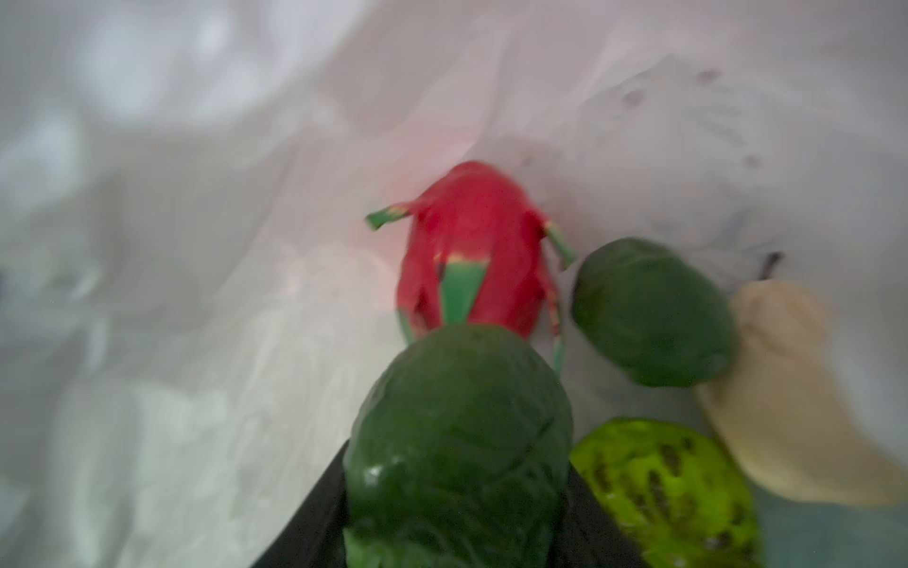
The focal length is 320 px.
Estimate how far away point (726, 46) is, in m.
0.205
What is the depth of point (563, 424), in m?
0.077
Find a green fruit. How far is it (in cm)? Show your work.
Pixel: (650, 312)
Edge pixels: (614, 362), (695, 269)
Size in pixels = √((695 - 614)² + (362 - 269)²) = 123 px
True size ≈ 5.5 cm
Distance = focal length · true size / size in pixels = 320 · 5.5 / 123 = 14.3 cm
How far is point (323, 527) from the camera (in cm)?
6.5
